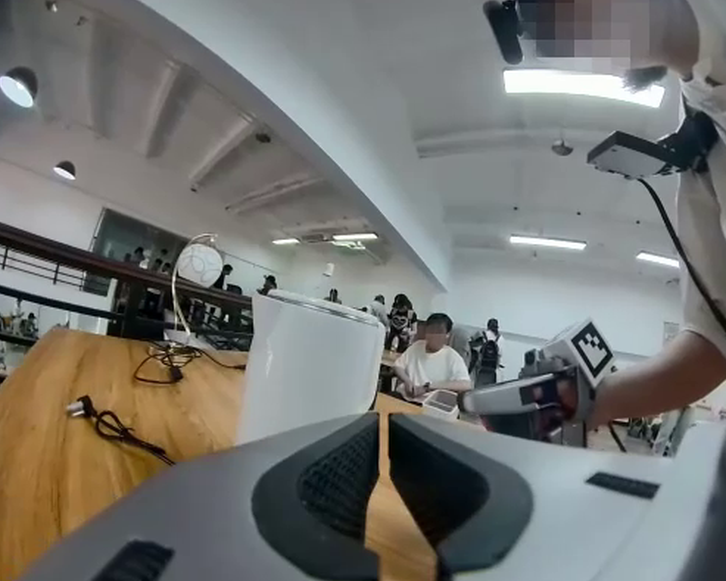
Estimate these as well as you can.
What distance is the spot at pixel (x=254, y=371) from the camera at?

19 cm

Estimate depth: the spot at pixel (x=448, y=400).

62 cm

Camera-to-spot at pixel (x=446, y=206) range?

391 cm

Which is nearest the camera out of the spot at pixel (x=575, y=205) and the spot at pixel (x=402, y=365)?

the spot at pixel (x=402, y=365)

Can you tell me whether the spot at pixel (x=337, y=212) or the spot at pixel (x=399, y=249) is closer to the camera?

the spot at pixel (x=399, y=249)

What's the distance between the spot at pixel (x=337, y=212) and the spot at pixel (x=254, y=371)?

529 cm

